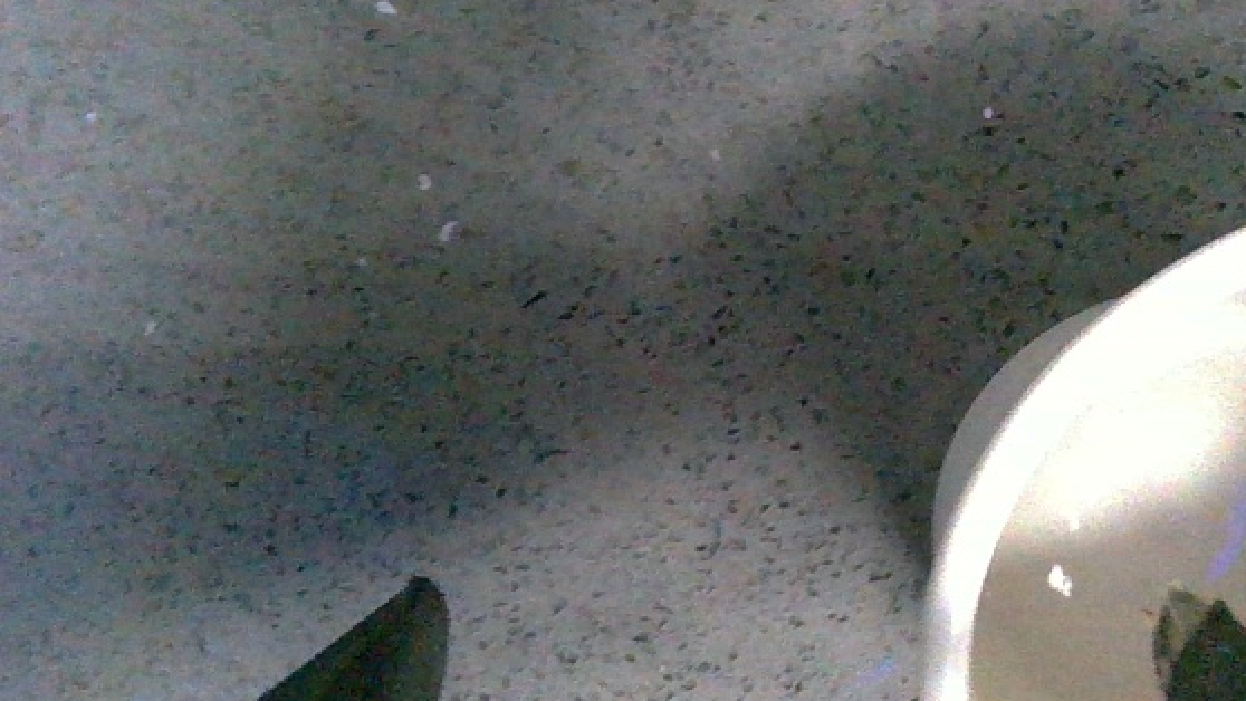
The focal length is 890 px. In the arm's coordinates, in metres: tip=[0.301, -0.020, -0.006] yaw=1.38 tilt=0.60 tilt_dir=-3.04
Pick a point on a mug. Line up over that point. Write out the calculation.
Mug: at (1117, 615)
Spot straight below the gripper: (825, 557)
Offset right in the image ≈ 0.054 m
Offset up in the image ≈ -0.009 m
Image right, in the arm's axes = (cos(yaw), sin(yaw)) = (cos(1.38), sin(1.38)) = (0.190, 0.982)
Image up, in the arm's axes = (-sin(yaw), cos(yaw)) = (-0.982, 0.190)
Move = offset right × image right + offset up × image up = 0.054 × (0.190, 0.982) + (-0.009) × (-0.982, 0.190) = (0.019, 0.051) m
Goal = tip + move = (0.301, -0.020) + (0.019, 0.051) = (0.320, 0.031) m
Distance to move = √(0.019² + 0.051²) = 0.054 m
Lined up before moving (within 0.02 m)? 0.054 ≥ 0.02, so no
